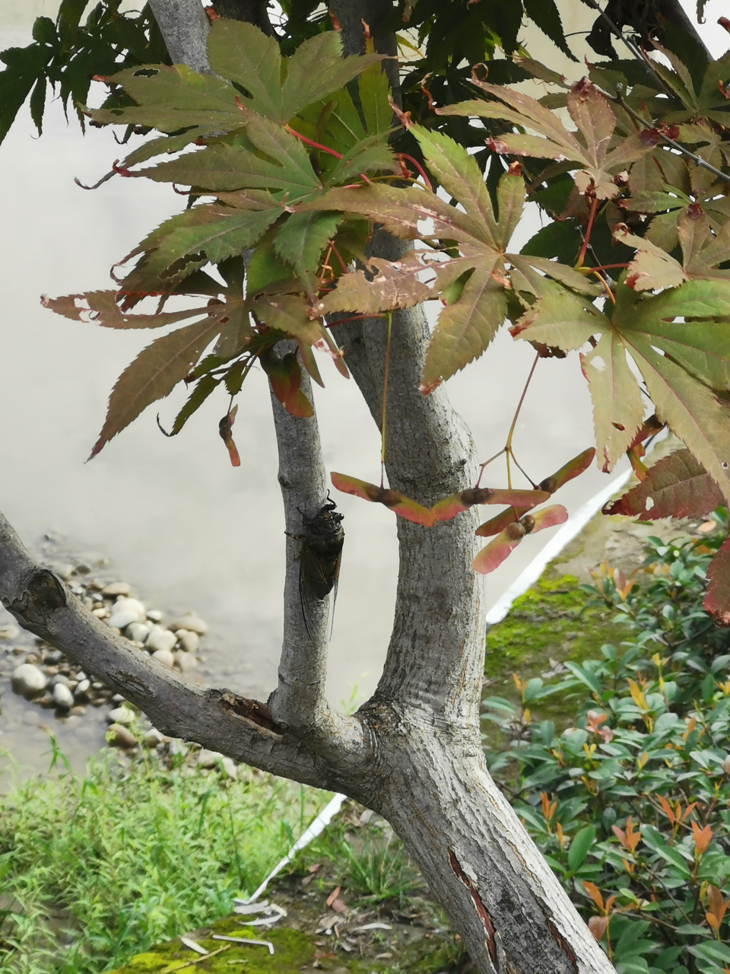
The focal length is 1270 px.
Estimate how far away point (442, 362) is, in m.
0.314
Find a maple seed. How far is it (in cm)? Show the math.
Location: (228, 435)
Opposite edges: (226, 413), (233, 466)
Size in the image = √((233 − 226)² + (466 − 413)²) = 53 px
Physical size ≈ 1.7 cm
Distance from the camera = focal length × physical size ÷ size in the image = 1270 × 1.7 ÷ 53 = 40.7 cm
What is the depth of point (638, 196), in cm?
37.6
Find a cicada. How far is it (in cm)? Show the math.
Location: (319, 558)
Opposite edges: (308, 634), (328, 493)
Size in the image = √((328 − 308)² + (634 − 493)²) = 142 px
Physical size ≈ 6.1 cm
Distance from the camera = focal length × physical size ÷ size in the image = 1270 × 6.1 ÷ 142 = 54.6 cm
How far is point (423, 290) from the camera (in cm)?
31.8
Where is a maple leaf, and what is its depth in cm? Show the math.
Location: (559, 138)
Opposite edges: (438, 108), (636, 159)
Size in the image = √((636 − 438)² + (159 − 108)²) = 204 px
Physical size ≈ 5.8 cm
Distance from the camera = focal length × physical size ÷ size in the image = 1270 × 5.8 ÷ 204 = 36.1 cm
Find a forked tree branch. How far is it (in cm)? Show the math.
Location: (435, 552)
Opposite edges: (381, 232), (455, 723)
Size in the image = √((455 − 381)² + (723 − 232)²) = 497 px
Physical size ≈ 23.3 cm
Distance from the camera = focal length × physical size ÷ size in the image = 1270 × 23.3 ÷ 497 = 59.5 cm
